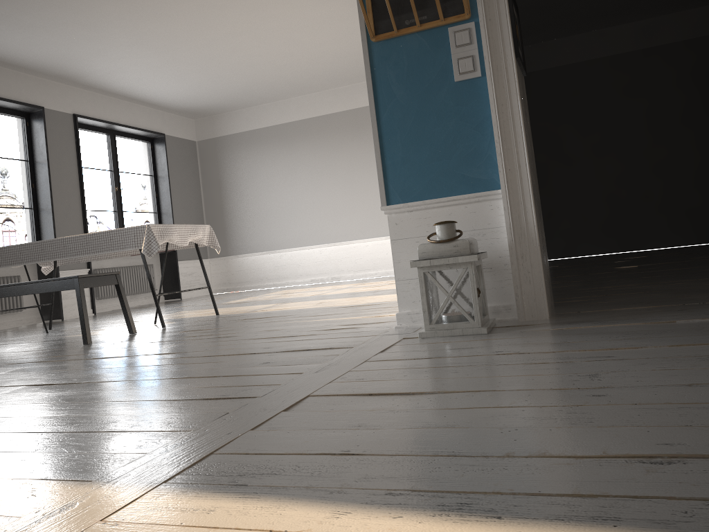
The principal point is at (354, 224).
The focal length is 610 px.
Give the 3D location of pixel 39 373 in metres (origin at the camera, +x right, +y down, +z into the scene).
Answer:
(-1.48, 0.70, 2.88)

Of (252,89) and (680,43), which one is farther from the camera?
(252,89)

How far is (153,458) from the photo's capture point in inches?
51.1

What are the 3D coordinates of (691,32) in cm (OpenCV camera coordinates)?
(431, -245, 784)

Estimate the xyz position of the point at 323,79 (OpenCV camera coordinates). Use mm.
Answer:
(-455, -2135, 9037)

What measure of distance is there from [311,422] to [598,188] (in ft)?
25.1

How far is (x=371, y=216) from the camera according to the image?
937cm

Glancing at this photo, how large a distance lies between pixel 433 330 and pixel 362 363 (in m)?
0.52

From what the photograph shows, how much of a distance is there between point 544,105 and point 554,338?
689cm

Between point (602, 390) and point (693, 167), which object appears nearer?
point (602, 390)

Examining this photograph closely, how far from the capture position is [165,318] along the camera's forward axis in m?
5.56

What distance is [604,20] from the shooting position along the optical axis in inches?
311

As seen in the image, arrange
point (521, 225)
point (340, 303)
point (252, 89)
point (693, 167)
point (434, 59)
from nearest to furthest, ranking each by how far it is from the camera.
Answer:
1. point (521, 225)
2. point (434, 59)
3. point (340, 303)
4. point (693, 167)
5. point (252, 89)

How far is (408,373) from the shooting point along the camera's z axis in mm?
1874

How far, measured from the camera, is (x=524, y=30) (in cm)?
790

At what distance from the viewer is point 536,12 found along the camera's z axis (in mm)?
7330

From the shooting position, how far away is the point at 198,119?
1050 centimetres

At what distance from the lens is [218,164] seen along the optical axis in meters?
10.4

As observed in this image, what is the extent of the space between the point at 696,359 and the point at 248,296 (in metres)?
6.75

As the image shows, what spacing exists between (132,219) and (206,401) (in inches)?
2179

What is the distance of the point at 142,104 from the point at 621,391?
29.6ft

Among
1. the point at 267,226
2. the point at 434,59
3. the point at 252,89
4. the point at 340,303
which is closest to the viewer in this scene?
the point at 434,59

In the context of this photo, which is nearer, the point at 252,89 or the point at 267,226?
the point at 252,89
